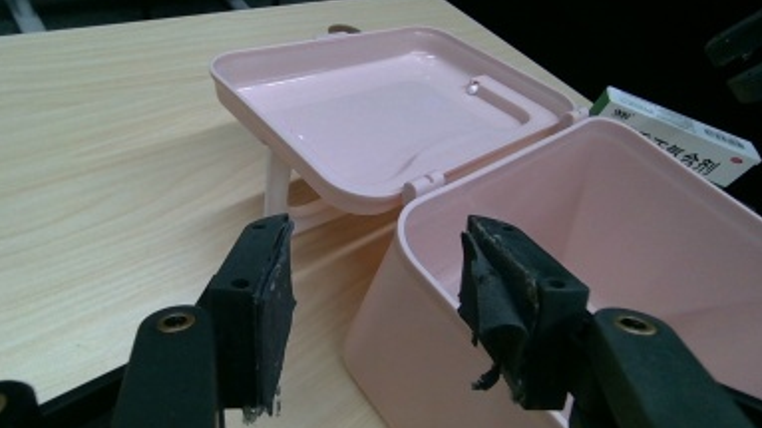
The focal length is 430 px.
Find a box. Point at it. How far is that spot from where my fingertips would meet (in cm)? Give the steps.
Where the fingertips would meet: pixel (379, 257), depth ~ 11.4 cm
Box: pixel (719, 154), depth ~ 38.5 cm
Ahead = object depth - fingertip depth = 38.5 - 11.4 = 27.1 cm
Right of the fingertips ~ 32.9 cm
Down from the fingertips ~ -7.5 cm
Distance = sqrt(ahead**2 + right**2 + down**2) = sqrt(27.1**2 + 32.9**2 + (-7.5)**2) = 43.3 cm
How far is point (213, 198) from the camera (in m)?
0.330
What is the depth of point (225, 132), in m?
0.379
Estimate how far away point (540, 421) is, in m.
0.146
